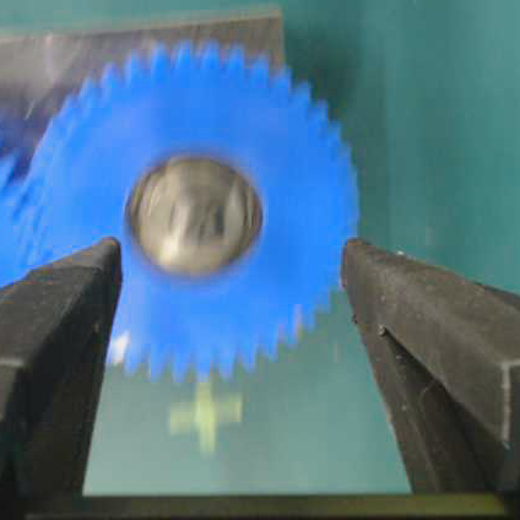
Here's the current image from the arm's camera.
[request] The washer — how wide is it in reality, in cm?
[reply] 3.2
